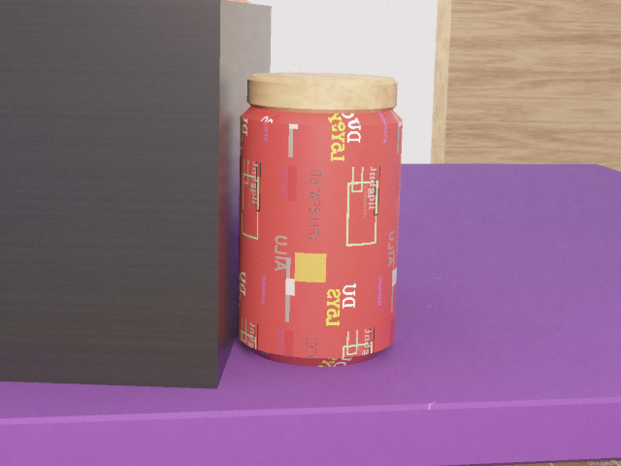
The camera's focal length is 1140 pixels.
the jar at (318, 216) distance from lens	522 mm.
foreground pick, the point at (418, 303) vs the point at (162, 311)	The point at (162, 311).
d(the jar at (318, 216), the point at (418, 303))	164 mm.
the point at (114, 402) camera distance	486 mm.
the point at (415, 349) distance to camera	575 mm.
